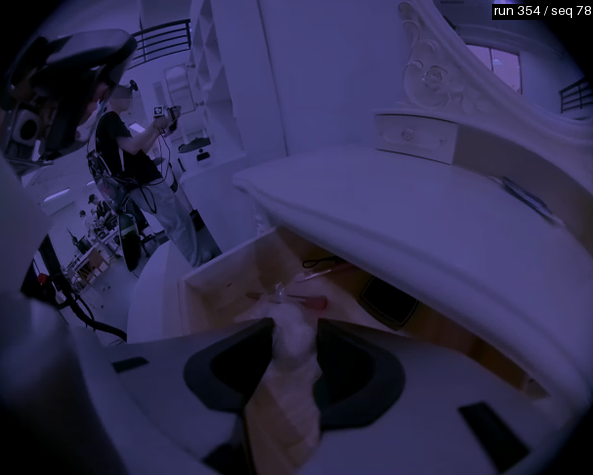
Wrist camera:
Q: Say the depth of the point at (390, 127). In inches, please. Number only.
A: 9.2
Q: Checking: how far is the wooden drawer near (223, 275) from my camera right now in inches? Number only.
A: 6.8
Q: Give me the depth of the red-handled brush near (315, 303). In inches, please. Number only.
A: 7.4
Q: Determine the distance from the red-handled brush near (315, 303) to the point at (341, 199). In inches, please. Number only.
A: 5.6
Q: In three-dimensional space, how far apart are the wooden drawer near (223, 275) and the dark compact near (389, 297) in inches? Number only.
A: 8.3
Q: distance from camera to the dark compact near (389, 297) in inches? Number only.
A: 6.2
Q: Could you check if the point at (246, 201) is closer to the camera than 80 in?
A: yes
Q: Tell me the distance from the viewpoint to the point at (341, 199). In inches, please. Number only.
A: 4.4
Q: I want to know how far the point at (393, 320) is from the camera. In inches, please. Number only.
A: 5.5
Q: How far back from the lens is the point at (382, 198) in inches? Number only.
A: 4.3
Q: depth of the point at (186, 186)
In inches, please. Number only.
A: 23.0
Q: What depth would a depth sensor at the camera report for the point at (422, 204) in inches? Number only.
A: 3.7
